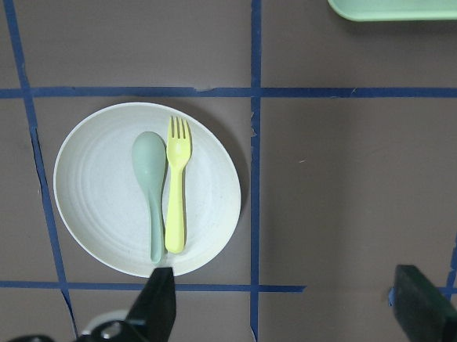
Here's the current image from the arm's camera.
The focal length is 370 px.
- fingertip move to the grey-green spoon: left: 0.132 m, up: 0.029 m and forward: 0.242 m
